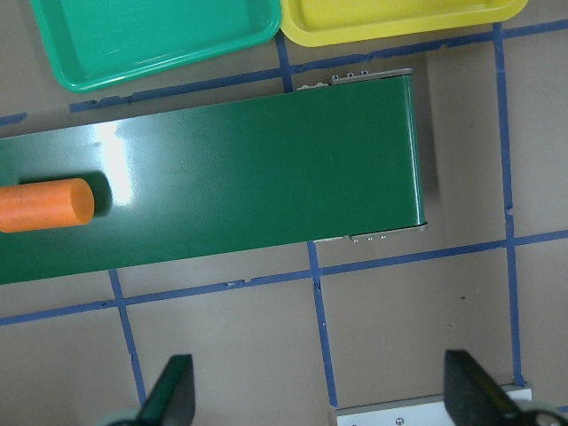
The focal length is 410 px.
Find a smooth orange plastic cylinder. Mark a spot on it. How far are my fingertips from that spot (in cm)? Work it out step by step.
Where the fingertips would meet: pixel (316, 361), depth: about 16.0 cm
Smooth orange plastic cylinder: pixel (56, 203), depth: about 38.7 cm
Ahead = object depth - fingertip depth = 38.7 - 16.0 = 22.7 cm
Right of the fingertips: about -22.7 cm
Down from the fingertips: about -6.7 cm
Total distance = sqrt(ahead^2 + right^2 + down^2) = sqrt(22.7^2 + (-22.7)^2 + (-6.7)^2) = 32.8 cm
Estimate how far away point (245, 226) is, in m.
0.42
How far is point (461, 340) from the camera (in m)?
0.52
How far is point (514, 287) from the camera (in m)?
0.51
